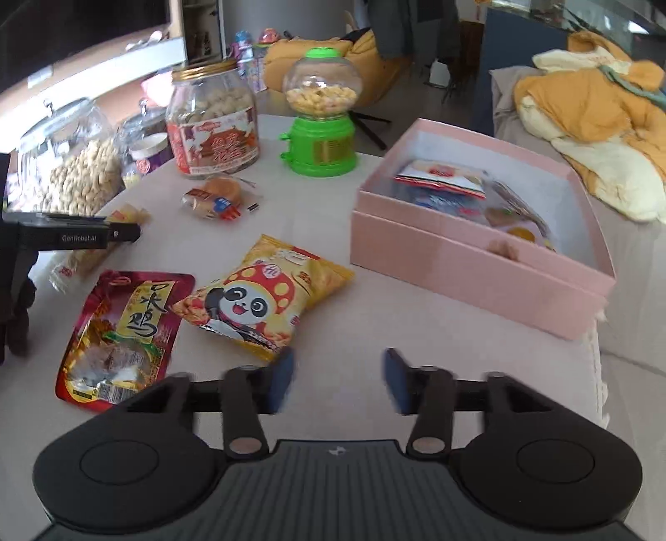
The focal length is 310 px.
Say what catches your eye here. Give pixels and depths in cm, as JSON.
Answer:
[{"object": "wrapped bun", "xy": [217, 200], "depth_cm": 27.4}, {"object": "yellow panda snack bag", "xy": [267, 296], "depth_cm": 18.4}, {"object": "open pink box", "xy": [479, 266], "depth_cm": 19.2}, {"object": "red chicken packet", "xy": [121, 333], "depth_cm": 18.4}]

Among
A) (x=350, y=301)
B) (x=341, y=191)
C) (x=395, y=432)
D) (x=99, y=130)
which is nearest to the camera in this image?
(x=395, y=432)

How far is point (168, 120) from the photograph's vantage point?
0.993 ft

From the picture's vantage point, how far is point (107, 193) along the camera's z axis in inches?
20.39

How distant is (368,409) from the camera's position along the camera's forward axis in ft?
0.548

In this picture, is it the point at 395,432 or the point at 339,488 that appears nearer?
the point at 339,488

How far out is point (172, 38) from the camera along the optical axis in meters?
1.417

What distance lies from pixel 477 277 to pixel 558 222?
18.9cm

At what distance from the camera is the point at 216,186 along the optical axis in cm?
29.3

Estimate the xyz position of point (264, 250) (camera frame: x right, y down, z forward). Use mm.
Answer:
(-52, -22, 218)

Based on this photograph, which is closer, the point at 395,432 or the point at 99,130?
the point at 395,432

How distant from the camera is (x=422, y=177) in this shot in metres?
0.273

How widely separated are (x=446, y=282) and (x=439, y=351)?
0.051 m

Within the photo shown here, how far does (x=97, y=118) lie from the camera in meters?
0.459

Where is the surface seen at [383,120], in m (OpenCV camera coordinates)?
(0.306, -1.080, 1.875)

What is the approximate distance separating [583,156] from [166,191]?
885 mm

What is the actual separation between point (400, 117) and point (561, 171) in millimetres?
2090

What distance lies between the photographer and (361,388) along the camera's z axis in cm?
17.6
